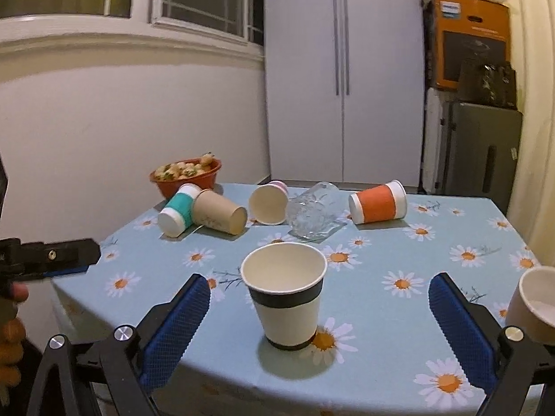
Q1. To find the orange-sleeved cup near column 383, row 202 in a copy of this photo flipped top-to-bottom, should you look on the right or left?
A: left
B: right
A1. B

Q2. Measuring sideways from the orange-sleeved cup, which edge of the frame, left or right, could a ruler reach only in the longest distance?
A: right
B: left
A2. B

